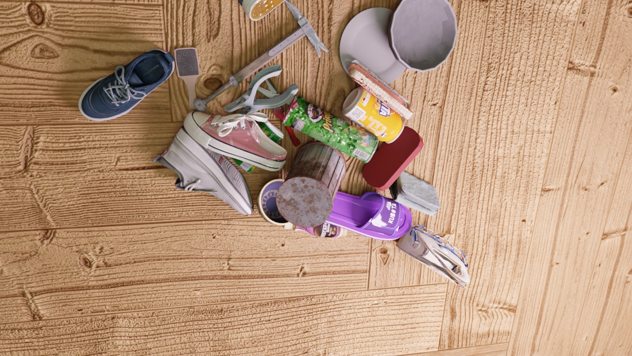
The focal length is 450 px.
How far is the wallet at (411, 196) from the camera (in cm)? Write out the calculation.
Edges: (392, 183), (440, 207)
Physical span across the line of sight ~ 13.6 cm
Apparent span = sqrt((440 - 392)**2 + (207 - 183)**2) = 54 px
Depth = focal length * physical span / apparent span = 450 * 13.6 / 54 = 113.3 cm
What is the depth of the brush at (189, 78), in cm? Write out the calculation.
Edges: (184, 47), (194, 109)
Physical span across the line of sight ~ 13.8 cm
Apparent span = sqrt((194 - 184)**2 + (109 - 47)**2) = 63 px
Depth = focal length * physical span / apparent span = 450 * 13.8 / 63 = 98.6 cm
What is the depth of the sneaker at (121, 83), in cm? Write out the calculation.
Edges: (83, 115), (172, 56)
Physical span across the line of sight ~ 22.4 cm
Apparent span = sqrt((172 - 83)**2 + (115 - 56)**2) = 107 px
Depth = focal length * physical span / apparent span = 450 * 22.4 / 107 = 94.2 cm
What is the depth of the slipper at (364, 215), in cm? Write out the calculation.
Edges: (333, 201), (410, 228)
Physical span across the line of sight ~ 20.4 cm
Apparent span = sqrt((410 - 333)**2 + (228 - 201)**2) = 82 px
Depth = focal length * physical span / apparent span = 450 * 20.4 / 82 = 112.0 cm
